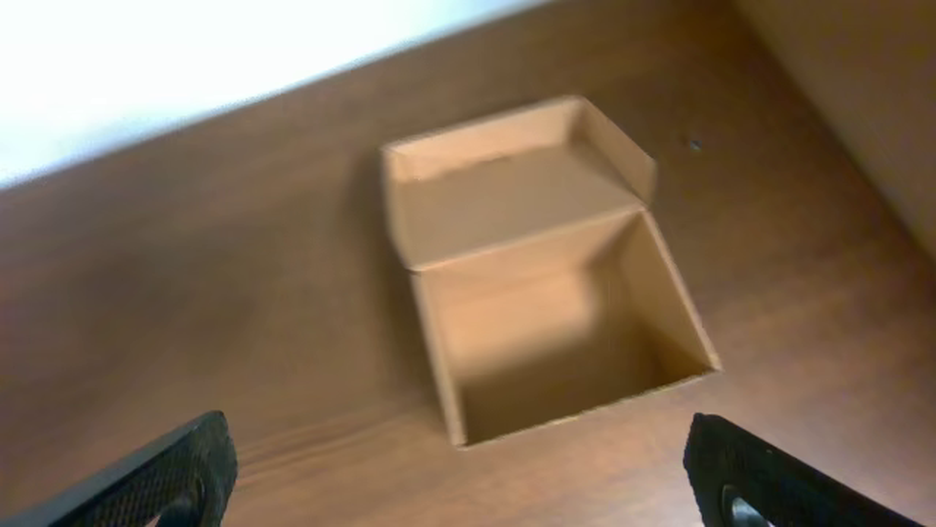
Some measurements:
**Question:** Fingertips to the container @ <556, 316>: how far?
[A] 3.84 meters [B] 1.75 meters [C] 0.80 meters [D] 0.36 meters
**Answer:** [D] 0.36 meters

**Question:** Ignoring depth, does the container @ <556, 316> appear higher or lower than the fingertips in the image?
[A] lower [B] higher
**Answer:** [B] higher

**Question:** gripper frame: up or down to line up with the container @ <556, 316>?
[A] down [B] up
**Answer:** [A] down

